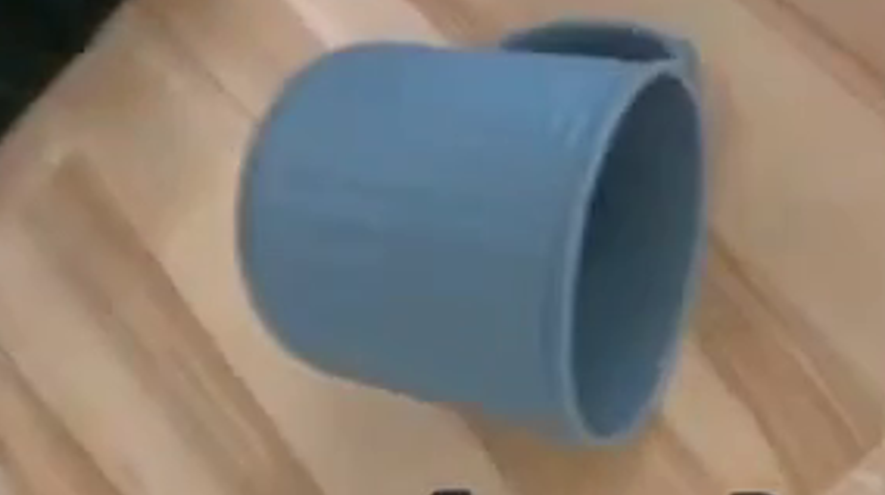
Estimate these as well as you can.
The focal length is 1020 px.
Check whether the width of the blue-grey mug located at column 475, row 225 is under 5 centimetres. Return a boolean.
false
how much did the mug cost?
i can't tell what it cost from a photo.
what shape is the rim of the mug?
the rim is round, though it looks like an oval from this angle.
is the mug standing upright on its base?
no, it's lying on its side
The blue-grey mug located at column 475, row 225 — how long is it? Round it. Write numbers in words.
eleven centimetres
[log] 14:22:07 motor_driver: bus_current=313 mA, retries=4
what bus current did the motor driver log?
the motor driver logged a bus current of 313 mA.
